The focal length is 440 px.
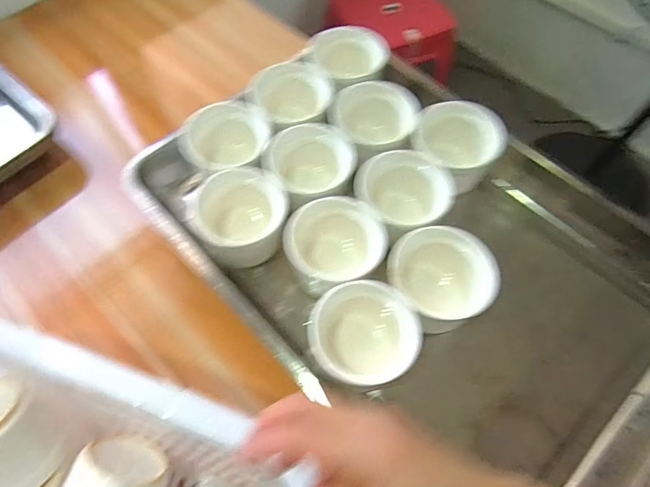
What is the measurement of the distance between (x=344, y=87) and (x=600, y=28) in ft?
4.357

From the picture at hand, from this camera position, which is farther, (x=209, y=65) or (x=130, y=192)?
(x=209, y=65)

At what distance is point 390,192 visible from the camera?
1.855ft

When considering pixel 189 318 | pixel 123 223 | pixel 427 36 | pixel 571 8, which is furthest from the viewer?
pixel 571 8

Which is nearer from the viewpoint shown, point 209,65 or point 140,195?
point 140,195

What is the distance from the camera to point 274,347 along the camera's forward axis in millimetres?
432

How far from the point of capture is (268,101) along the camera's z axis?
588mm

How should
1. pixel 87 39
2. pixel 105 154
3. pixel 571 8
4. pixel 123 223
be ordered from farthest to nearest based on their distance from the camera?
pixel 571 8
pixel 87 39
pixel 105 154
pixel 123 223

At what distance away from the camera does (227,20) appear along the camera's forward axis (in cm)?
84.5

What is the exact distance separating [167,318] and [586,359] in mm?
473

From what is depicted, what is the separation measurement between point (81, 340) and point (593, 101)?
171.2 cm

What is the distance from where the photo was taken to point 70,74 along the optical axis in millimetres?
765

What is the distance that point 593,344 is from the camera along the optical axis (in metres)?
0.479

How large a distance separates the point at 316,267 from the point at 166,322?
205mm

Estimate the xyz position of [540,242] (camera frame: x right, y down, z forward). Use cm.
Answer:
(24.9, -0.2, 53.3)

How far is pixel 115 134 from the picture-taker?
76.1cm

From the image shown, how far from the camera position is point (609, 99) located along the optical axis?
59.15 inches

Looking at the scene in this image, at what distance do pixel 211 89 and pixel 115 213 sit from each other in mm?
279

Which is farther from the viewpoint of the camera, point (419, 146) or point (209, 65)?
point (209, 65)

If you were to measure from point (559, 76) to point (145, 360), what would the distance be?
1.747m

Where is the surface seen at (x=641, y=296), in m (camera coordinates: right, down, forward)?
(0.347, 0.058, 0.511)

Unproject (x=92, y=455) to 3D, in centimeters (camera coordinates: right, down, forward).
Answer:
(-21.3, 19.4, 39.1)

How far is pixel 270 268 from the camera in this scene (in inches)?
20.15
